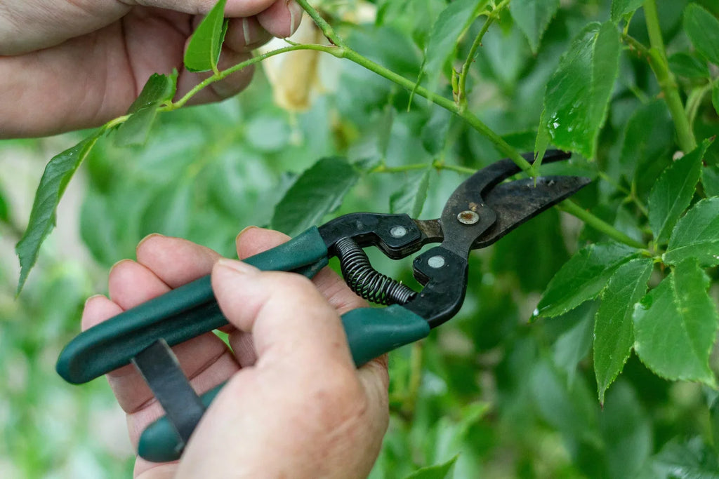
(1) How about the green rubber handle seen at (361, 348), does it exceed 30 mm across? Return a boolean.
Solution: False
(2) How about the pruning shears, does it exceed 100 mm across? Return a boolean.
Solution: False
(3) From the image, estimate how long the coil spring seen at (368, 276) really is. Answer in mm.
Solution: About 32 mm.
(4) What's the overall length of the green rubber handle seen at (361, 348), in mm?
Solution: About 102 mm.
(5) how far is it the green rubber handle seen at (361, 348) to the pruning shears seen at (305, 258)
Answer in mm.
Solution: About 50 mm.
(6) Tell me which is bigger: the pruning shears or the green leaf seen at (50, 202).
Solution: The pruning shears.
(7) Can you estimate how wide the coil spring seen at (368, 276) actually is, in mm?
Solution: About 11 mm.
